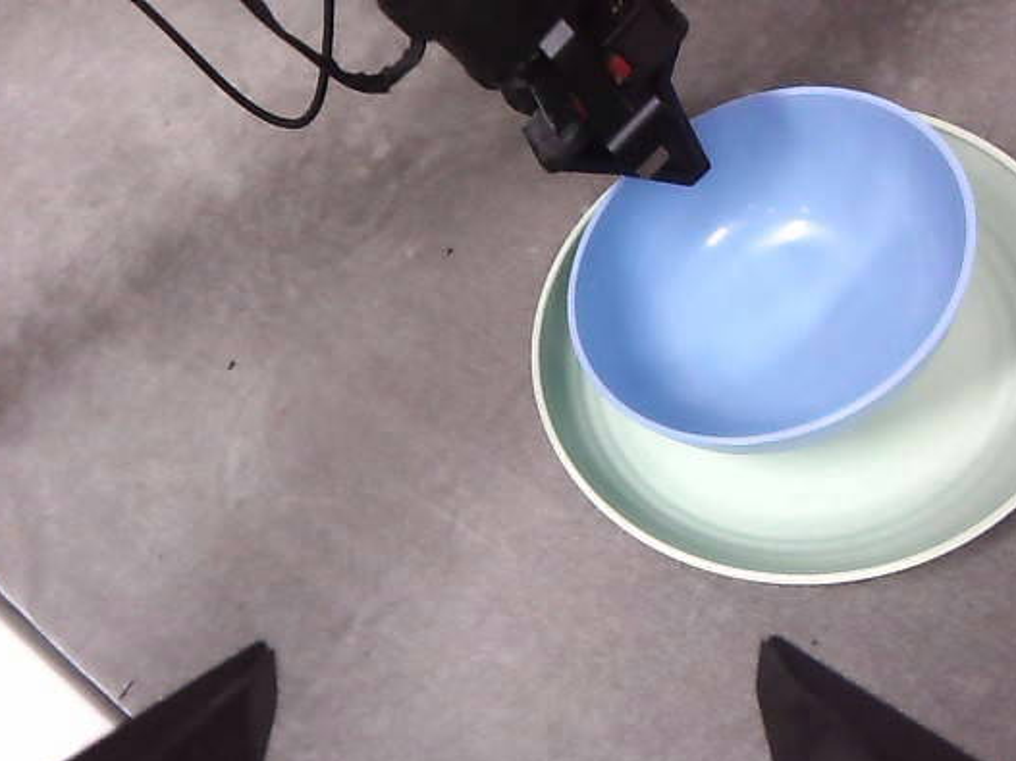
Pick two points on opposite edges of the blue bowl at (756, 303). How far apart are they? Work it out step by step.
Physical span ≈ 14.2 cm
Edges: (615, 399), (938, 136)
Span in the image = √((938 - 615)² + (399 - 136)²) = 417 px
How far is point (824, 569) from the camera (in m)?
0.300
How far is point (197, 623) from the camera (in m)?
0.382
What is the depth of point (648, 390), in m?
0.338
